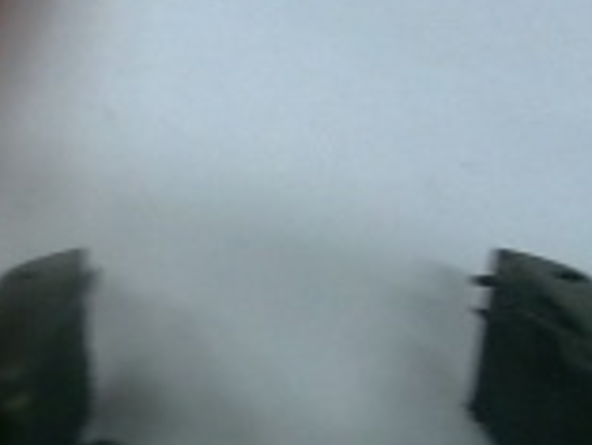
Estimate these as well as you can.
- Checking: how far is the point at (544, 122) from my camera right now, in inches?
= 6.0
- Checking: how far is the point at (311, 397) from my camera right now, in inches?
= 4.8
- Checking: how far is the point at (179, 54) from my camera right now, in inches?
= 6.0
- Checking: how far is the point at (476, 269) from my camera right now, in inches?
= 5.3
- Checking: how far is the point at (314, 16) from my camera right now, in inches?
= 6.3
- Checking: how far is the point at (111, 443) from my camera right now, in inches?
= 4.6
